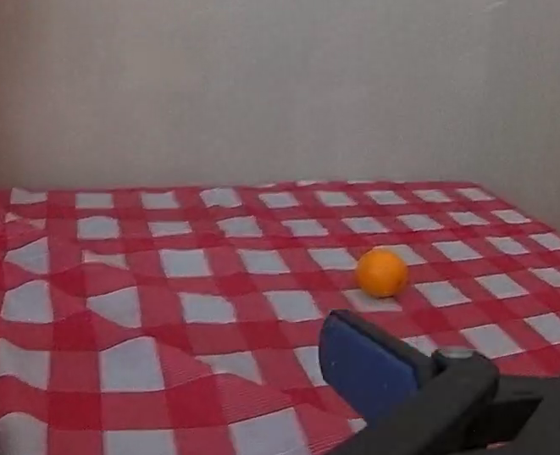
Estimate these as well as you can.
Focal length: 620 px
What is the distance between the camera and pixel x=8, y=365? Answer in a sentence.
Relative to the camera, pixel x=8, y=365 sits at a depth of 283 mm.
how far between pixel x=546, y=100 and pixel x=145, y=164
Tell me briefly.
distance from pixel x=546, y=100 to pixel x=145, y=164 is roughly 487 mm
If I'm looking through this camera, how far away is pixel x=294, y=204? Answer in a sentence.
In this image, the depth of pixel x=294, y=204 is roughly 556 mm.
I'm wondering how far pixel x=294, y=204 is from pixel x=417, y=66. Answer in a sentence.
A straight line from pixel x=417, y=66 to pixel x=294, y=204 would be 210 mm long.
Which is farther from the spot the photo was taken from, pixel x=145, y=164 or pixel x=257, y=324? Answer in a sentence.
Out of pixel x=145, y=164 and pixel x=257, y=324, the one further from the camera is pixel x=145, y=164.
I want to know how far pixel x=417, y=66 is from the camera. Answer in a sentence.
The distance between the camera and pixel x=417, y=66 comes out to 633 mm.
